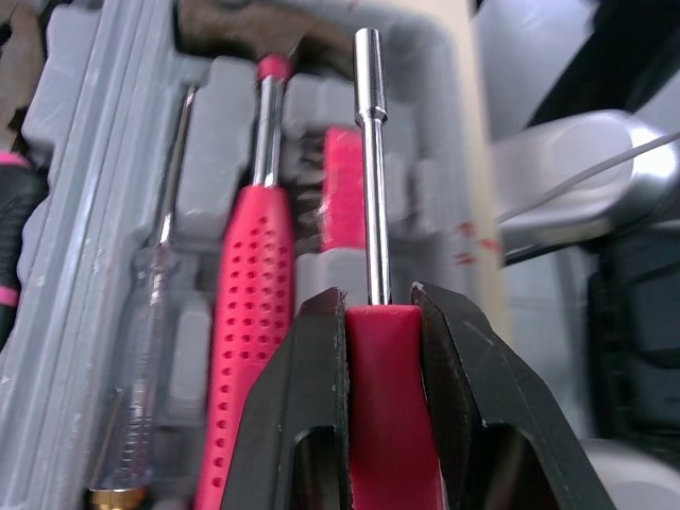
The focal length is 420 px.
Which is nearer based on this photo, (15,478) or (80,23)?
(15,478)

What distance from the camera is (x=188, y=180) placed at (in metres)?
0.128

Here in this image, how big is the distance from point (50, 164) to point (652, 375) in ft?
1.064

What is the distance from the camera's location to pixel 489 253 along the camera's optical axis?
0.546ft

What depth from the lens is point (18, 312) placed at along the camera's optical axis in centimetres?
10.5

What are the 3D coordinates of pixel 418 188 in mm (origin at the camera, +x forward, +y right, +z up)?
(151, 27, 25)

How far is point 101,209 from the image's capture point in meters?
0.116

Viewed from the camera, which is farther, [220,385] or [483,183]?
[483,183]

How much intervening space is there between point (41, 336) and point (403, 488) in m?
0.094

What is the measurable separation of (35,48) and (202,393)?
0.120 meters

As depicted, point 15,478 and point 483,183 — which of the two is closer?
point 15,478

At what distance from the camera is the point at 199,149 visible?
13.2 cm

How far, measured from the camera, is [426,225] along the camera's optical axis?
5.77 inches

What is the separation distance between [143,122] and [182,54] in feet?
0.115

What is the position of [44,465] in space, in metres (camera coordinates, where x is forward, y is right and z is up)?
(0.096, -0.070, -0.048)

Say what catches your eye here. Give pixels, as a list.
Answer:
- clear plastic handle (143, 350)

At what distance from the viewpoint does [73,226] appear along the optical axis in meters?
0.113

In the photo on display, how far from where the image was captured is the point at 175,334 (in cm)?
12.0
